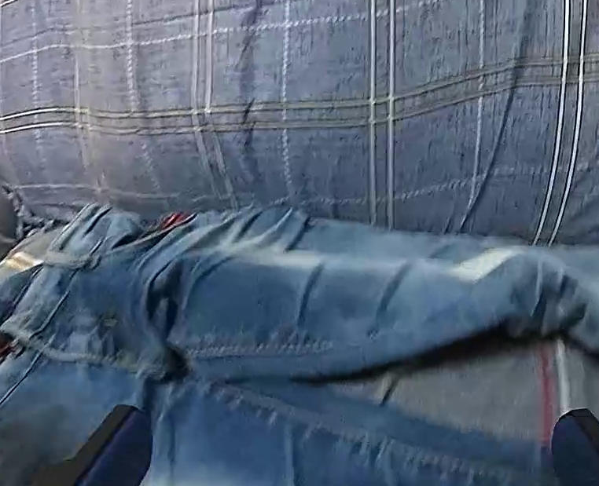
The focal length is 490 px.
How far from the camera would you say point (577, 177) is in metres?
0.335

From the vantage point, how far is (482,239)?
1.260ft

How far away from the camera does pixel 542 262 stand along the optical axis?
0.735 ft

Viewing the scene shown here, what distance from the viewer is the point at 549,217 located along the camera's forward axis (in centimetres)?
36.3

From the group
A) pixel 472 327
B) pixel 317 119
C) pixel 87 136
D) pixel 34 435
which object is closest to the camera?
pixel 472 327

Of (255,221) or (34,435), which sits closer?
(34,435)

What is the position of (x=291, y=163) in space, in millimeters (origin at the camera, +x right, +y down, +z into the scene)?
(-7, -67, 406)

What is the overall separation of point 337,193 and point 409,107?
97mm

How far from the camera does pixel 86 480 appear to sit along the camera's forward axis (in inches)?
3.12

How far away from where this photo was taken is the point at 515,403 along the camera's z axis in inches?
9.06

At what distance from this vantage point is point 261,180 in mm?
423

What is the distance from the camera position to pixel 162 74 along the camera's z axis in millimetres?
412

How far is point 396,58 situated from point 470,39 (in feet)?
0.194

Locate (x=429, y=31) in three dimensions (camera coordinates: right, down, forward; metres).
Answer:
(0.096, -0.163, 0.334)

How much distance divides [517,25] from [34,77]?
18.90 inches

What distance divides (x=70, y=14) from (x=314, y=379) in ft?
1.421

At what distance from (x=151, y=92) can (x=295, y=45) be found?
0.145m

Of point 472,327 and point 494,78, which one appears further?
point 494,78

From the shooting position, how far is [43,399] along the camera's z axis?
0.925ft

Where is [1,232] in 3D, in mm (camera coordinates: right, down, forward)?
(-361, -16, 504)

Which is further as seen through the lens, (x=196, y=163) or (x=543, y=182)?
(x=196, y=163)

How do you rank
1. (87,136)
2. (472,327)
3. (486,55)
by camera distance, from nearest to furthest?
1. (472,327)
2. (486,55)
3. (87,136)

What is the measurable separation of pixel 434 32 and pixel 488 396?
26.3cm
